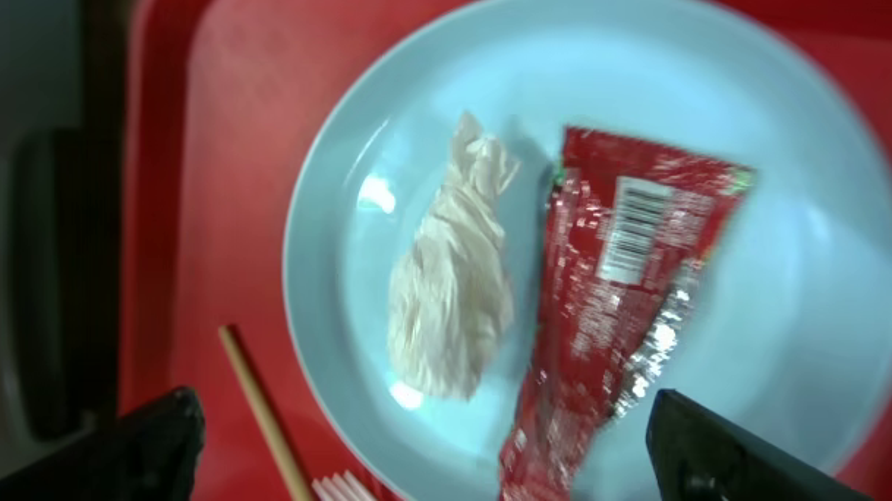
If you faced the camera, which of your ears, right or left, would be nearer to the thin wooden stick at [264, 419]?
Answer:
Right
To keep the part of the plate at [620, 56] in the shot while discarding one half, right or left, which half goes?
Answer:
Left
